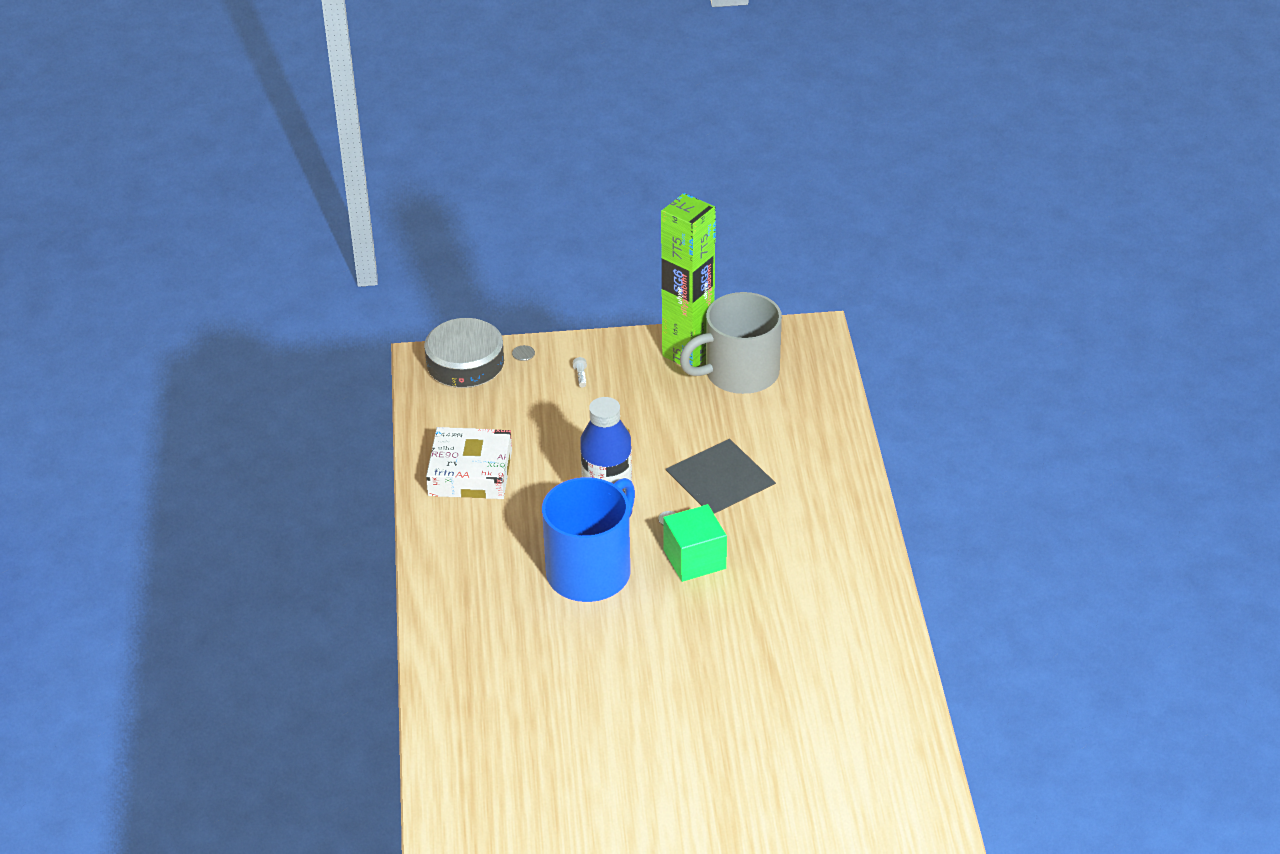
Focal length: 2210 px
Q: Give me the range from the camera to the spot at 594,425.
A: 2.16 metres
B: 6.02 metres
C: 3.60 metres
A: A: 2.16 metres
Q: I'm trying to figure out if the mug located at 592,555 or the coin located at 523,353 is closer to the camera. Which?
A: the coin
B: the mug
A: B: the mug
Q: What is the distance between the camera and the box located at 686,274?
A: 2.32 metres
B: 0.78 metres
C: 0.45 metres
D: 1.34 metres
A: A: 2.32 metres
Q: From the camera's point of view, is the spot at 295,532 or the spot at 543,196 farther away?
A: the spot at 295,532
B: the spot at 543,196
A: B: the spot at 543,196
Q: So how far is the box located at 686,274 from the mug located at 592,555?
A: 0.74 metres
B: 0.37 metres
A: B: 0.37 metres
